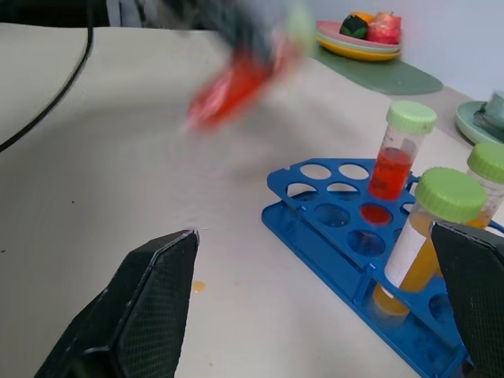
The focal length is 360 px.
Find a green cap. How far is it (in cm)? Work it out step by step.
Pixel: (454, 197)
Edges: (421, 180), (480, 210)
Span in pixels = √((480 − 421)² + (210 − 180)²) = 66 px
Real span ≈ 3.2 cm
Distance = focal length × real span / span in pixels = 360 × 3.2 / 66 = 17.5 cm
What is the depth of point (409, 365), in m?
0.234
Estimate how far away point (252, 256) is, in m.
0.288
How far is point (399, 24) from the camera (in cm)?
76.0
